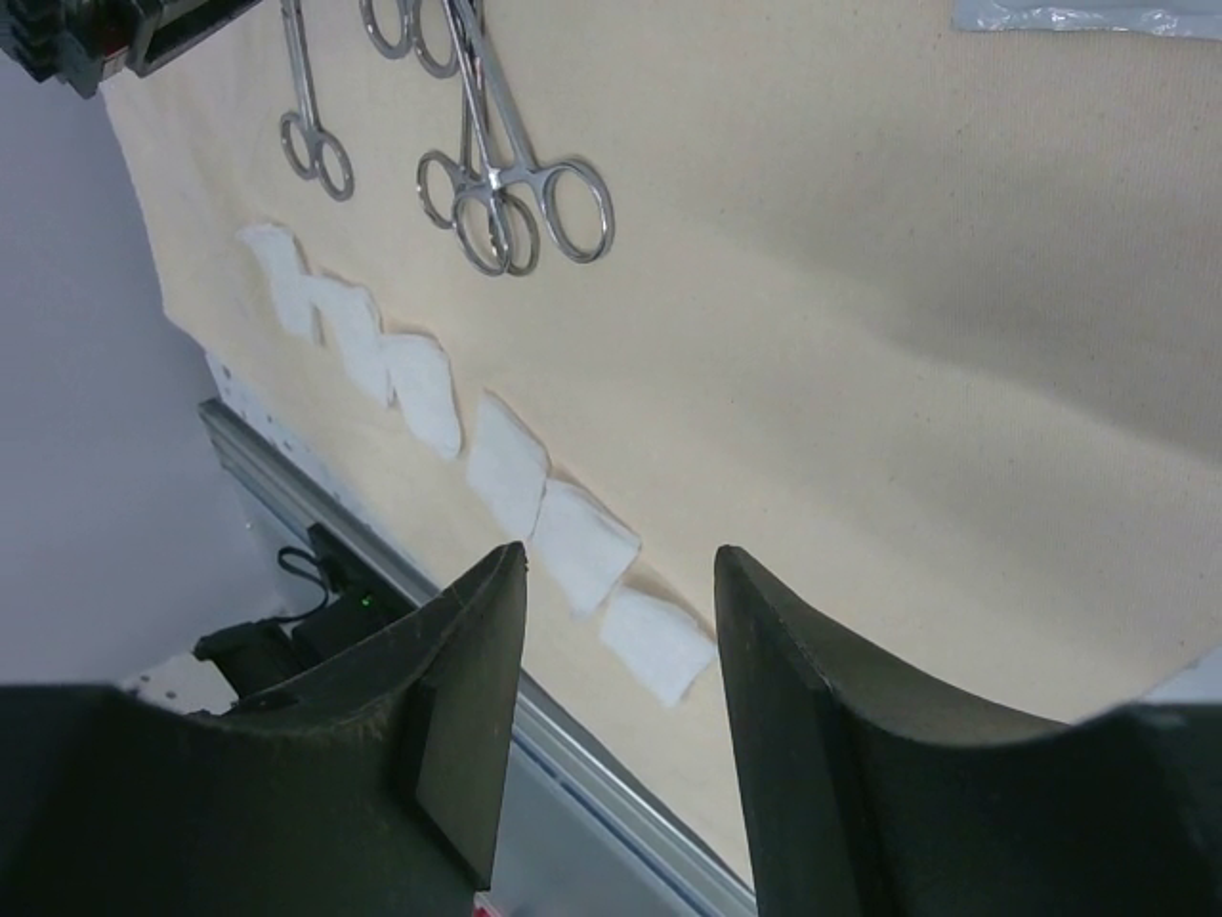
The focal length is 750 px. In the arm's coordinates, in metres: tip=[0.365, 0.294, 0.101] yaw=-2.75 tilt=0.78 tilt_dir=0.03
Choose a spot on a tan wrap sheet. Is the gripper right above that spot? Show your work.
Tan wrap sheet: pixel (892, 335)
Spot straight below the gripper: (840, 400)
Offset right in the picture ≈ 0.010 m
Offset up in the picture ≈ 0.023 m
Picture right, in the arm's axes = (cos(yaw), sin(yaw)) = (cos(-2.75), sin(-2.75)) = (-0.924, -0.382)
Picture up, in the arm's axes = (-sin(yaw), cos(yaw)) = (0.382, -0.924)
Move = offset right × picture right + offset up × picture up = 0.010 × (-0.924, -0.382) + 0.023 × (0.382, -0.924) = (0.000, -0.025) m
New position = tip + move = (0.365, 0.294) + (0.000, -0.025) = (0.365, 0.269) m
Distance to move = √(0.000² + (-0.025)²) = 0.025 m
Lined up (within 0.02 m)? 0.025 ≥ 0.02, so no
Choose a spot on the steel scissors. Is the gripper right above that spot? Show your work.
Steel scissors: pixel (298, 123)
Spot straight below the gripper: (840, 400)
Offset right in the picture ≈ -0.269 m
Offset up in the picture ≈ 0.034 m
Picture right, in the arm's axes = (cos(yaw), sin(yaw)) = (cos(-2.75), sin(-2.75)) = (-0.924, -0.382)
Picture up, in the arm's axes = (-sin(yaw), cos(yaw)) = (0.382, -0.924)
Move = offset right × picture right + offset up × picture up = -0.269 × (-0.924, -0.382) + 0.034 × (0.382, -0.924) = (0.262, 0.071) m
New position = tip + move = (0.365, 0.294) + (0.262, 0.071) = (0.627, 0.365) m
Distance to move = √(0.262² + 0.071²) = 0.271 m
Lined up (within 0.02 m)? 0.271 ≥ 0.02, so no
